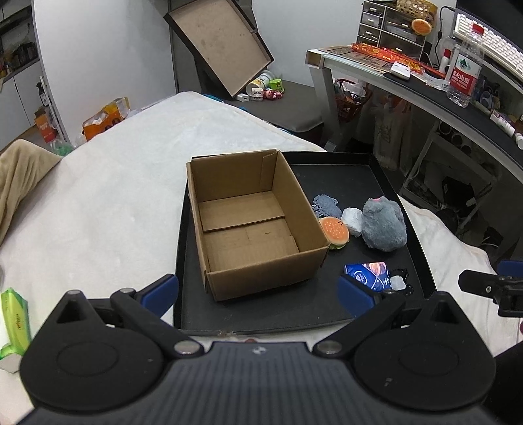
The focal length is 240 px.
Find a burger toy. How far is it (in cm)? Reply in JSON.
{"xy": [333, 229], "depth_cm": 38.8}
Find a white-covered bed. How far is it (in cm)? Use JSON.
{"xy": [114, 182], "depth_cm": 49.2}
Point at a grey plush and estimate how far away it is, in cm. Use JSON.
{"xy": [384, 225], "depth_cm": 35.9}
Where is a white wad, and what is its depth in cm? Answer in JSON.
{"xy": [352, 220], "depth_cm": 40.4}
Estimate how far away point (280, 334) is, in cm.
31.0
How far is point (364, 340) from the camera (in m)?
0.06
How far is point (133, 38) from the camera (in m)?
1.13
